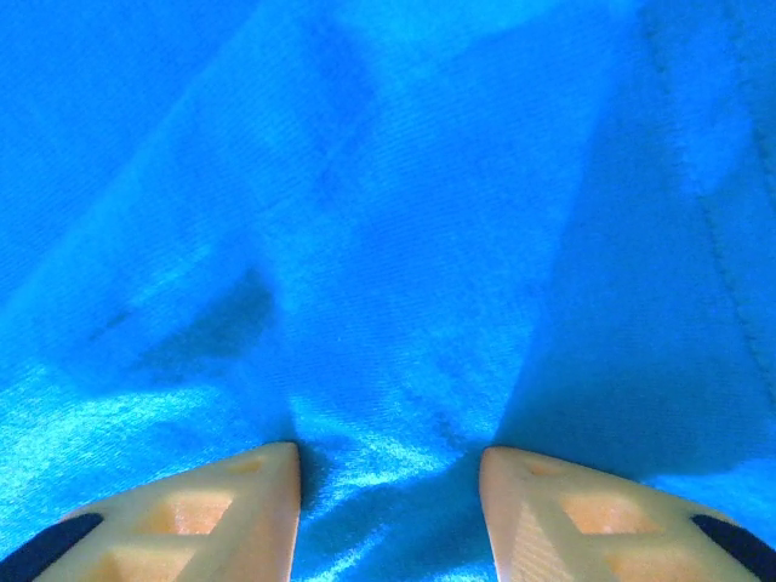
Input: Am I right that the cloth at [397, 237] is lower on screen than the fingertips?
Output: no
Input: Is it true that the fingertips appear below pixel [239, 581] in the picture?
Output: no
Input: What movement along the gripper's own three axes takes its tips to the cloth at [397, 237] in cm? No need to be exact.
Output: 0 to the right, then 5 up, then 0 back
